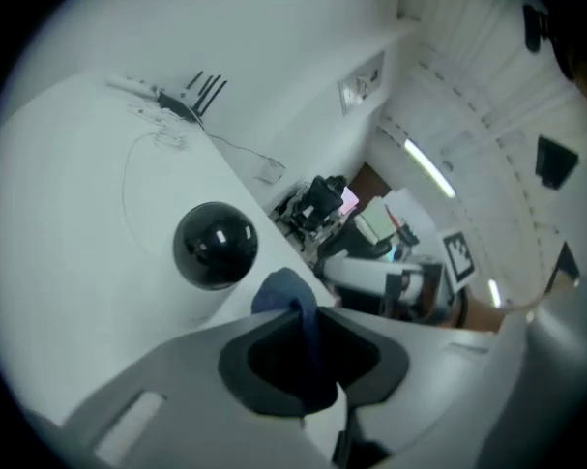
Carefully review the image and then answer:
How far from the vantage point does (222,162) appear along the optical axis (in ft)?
1.39

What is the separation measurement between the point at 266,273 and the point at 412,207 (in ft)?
14.16

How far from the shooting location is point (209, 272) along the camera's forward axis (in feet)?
0.28

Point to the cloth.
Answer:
[278, 289]

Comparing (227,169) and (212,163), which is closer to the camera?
(212,163)

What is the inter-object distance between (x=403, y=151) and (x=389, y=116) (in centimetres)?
79.4

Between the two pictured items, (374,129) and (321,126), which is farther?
(374,129)

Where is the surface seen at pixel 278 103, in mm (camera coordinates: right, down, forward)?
(-104, -834, 745)

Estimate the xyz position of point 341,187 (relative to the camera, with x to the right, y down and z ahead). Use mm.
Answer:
(610, -607, 1738)

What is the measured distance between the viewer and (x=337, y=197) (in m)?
1.67

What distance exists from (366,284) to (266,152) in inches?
45.91

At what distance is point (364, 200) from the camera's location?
4.04 meters

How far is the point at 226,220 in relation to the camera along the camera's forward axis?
3.45 inches

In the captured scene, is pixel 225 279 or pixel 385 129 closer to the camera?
pixel 225 279

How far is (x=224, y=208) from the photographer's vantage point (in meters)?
0.09

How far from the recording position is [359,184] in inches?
157.62

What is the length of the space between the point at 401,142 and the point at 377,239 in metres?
2.58

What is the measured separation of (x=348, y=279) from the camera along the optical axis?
0.12 meters
